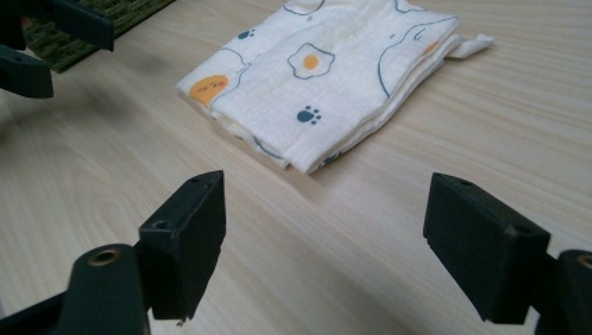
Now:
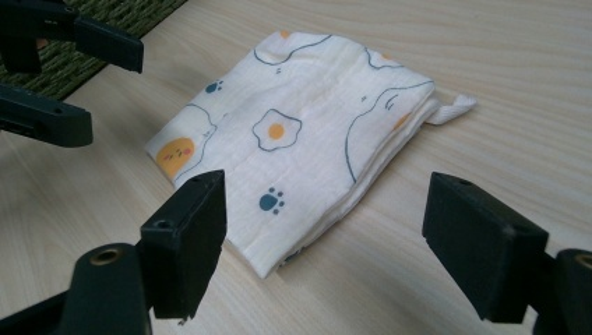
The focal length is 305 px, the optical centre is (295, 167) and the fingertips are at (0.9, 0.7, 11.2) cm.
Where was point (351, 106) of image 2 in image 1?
[380, 43]
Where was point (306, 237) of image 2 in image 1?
[344, 142]
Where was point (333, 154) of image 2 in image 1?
[365, 77]
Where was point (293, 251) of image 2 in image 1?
[332, 154]
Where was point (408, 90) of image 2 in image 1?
[435, 24]
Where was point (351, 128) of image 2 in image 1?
[383, 56]
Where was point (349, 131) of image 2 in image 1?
[381, 58]
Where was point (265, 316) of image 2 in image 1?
[305, 214]
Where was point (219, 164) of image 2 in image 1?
[256, 88]
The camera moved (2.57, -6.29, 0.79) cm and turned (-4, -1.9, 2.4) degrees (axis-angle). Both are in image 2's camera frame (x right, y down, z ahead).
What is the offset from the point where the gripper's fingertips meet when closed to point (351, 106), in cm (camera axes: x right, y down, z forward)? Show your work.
In image 1: (380, 43)
Lens distortion: small
With the camera's turn undone = (380, 43) rotated by (4, 1.9, -2.4) degrees = (388, 12)
Disparity in y = 12 - 106 = -94 px
Pixels from centre = 12 - 167 = -155 px
Depth = (focal length × move down - pixels from centre × move ahead) / disparity = (305 × (-6.29) - (-155) × 0.79) / (-94) = (-1918.45 - (-122.45)) / (-94) = -1796 / (-94) = 19.1 cm
Right of the camera = (x - centre x) × depth / focal length = (351 - 295) × 19.1 / 305 = 3.5 cm
Down from the camera = (y - centre y) × depth / focal length = (106 - 167) × 19.1 / 305 = -3.8 cm
From the fingertips = (right, down, depth) - fingertips = (3.5, -3.8, 19.1) - (0.9, 0.7, 11.2) = (2.6, -4.5, 7.9) cm
Between the fingers? no
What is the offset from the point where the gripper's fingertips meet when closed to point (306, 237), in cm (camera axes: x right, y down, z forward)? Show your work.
In image 1: (344, 142)
Lens distortion: small
With the camera's turn undone = (344, 142) rotated by (4, 1.9, -2.4) degrees = (353, 118)
Disparity in y = 118 - 237 = -119 px
Pixels from centre = 118 - 167 = -49 px
Depth = (focal length × move down - pixels from centre × move ahead) / disparity = (305 × (-6.29) - (-49) × 0.79) / (-119) = (-1918.45 - (-38.71)) / (-119) = -1879.74 / (-119) = 15.8 cm
Right of the camera = (x - centre x) × depth / focal length = (306 - 295) × 15.8 / 305 = 0.6 cm
Down from the camera = (y - centre y) × depth / focal length = (237 - 167) × 15.8 / 305 = 3.6 cm
From the fingertips = (right, down, depth) - fingertips = (0.6, 3.6, 15.8) - (0.9, 0.7, 11.2) = (-0.3, 2.9, 4.6) cm
Between the fingers? no
